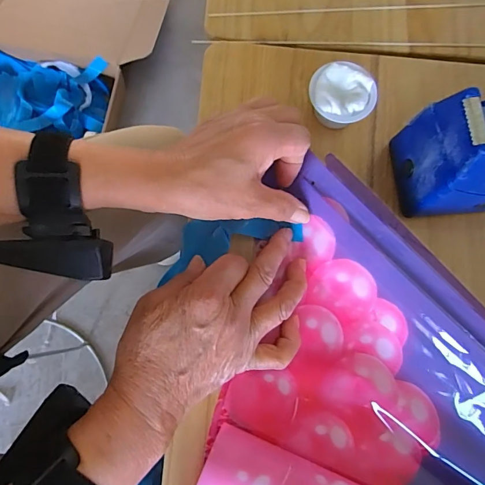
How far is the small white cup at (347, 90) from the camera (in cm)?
32.9
